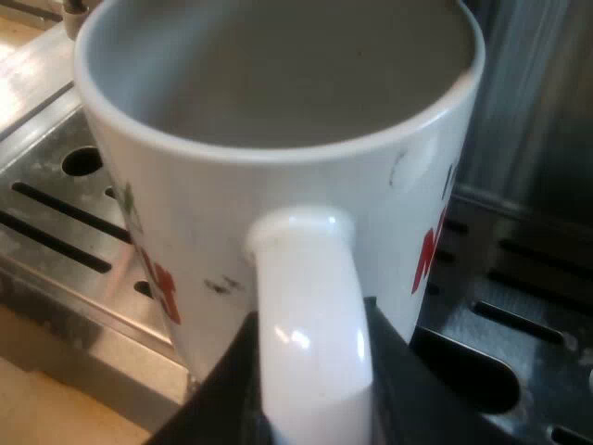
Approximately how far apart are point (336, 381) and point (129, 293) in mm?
135

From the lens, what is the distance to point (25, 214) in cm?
22.9

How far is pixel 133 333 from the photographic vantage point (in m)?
0.191

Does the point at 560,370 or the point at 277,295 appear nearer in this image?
the point at 277,295

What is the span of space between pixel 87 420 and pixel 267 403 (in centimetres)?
17.4

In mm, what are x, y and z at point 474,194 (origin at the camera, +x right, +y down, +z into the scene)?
(68, -15, 228)

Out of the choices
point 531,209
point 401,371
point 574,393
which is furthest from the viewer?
point 531,209

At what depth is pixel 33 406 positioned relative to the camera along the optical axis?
9.14 inches

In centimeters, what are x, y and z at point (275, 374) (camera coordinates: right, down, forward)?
(-0.4, 2.1, 8.6)

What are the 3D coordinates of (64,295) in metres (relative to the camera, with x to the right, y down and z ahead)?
(-0.085, 0.022, 0.203)

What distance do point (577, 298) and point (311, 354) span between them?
0.463 ft

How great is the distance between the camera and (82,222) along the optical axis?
0.736 ft

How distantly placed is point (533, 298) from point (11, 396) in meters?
0.208

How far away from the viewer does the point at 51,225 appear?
224mm

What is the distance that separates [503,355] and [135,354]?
11.8 centimetres

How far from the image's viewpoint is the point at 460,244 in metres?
0.211

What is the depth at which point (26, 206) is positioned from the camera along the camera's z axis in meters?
0.232

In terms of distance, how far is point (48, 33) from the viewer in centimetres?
33.5

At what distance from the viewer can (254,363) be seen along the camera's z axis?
8.8cm

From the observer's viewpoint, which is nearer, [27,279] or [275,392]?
[275,392]

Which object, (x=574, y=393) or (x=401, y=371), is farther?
(x=574, y=393)

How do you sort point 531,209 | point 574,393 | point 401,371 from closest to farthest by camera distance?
point 401,371, point 574,393, point 531,209

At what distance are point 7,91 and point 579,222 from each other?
27.8cm
